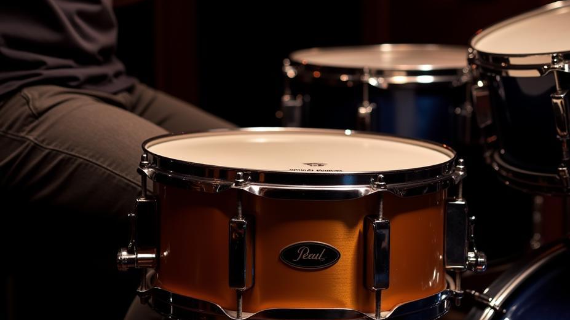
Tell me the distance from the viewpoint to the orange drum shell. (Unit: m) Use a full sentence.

The image puts the orange drum shell at a depth of 1.63 m.

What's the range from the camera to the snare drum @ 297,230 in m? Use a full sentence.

The distance from the camera to the snare drum @ 297,230 is 1.62 m.

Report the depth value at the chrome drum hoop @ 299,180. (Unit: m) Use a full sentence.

From where the picture was taken, the chrome drum hoop @ 299,180 is about 1.61 m away.

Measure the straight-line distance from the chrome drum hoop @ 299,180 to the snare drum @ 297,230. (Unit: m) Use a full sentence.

From the chrome drum hoop @ 299,180 to the snare drum @ 297,230 it is 0.06 m.

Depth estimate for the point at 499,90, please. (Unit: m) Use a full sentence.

Seen from the camera, the point at 499,90 lies at a depth of 1.92 m.

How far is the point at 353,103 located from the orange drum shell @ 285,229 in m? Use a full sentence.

The point at 353,103 and the orange drum shell @ 285,229 sit about 0.77 m from each other.

